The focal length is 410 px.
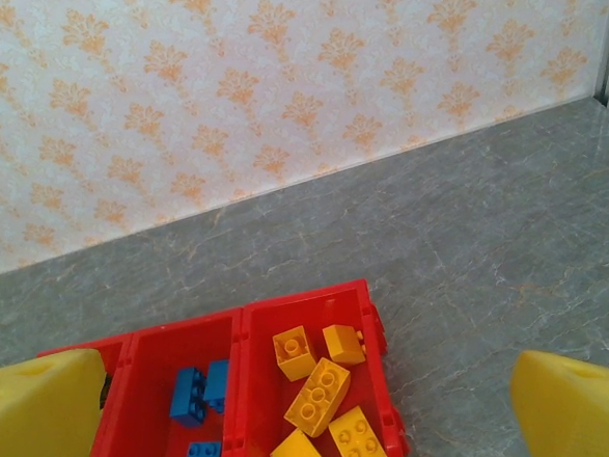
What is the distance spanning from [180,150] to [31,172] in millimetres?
230

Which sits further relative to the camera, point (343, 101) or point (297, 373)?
point (343, 101)

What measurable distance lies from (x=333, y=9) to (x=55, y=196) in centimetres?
50.7

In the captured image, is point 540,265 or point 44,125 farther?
point 44,125

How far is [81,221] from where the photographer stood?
26.75 inches

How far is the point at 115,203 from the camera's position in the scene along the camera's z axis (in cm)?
65.6

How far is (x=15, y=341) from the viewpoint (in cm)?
58.5

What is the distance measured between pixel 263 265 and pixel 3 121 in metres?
0.407

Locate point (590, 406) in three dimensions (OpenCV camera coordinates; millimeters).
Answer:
(49, 30, 69)

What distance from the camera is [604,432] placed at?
0.218 feet

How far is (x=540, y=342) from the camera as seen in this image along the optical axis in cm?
35.9

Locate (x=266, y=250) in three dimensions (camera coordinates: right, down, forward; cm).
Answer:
(-5.1, 2.9, 54.3)

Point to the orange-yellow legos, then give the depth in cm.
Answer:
(329, 393), 36.8 cm

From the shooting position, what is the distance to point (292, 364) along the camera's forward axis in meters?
0.379

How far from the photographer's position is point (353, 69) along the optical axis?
1.736 feet

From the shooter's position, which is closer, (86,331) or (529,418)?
(529,418)

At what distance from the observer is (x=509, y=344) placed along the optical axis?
0.365 m

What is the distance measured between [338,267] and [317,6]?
1.020 feet
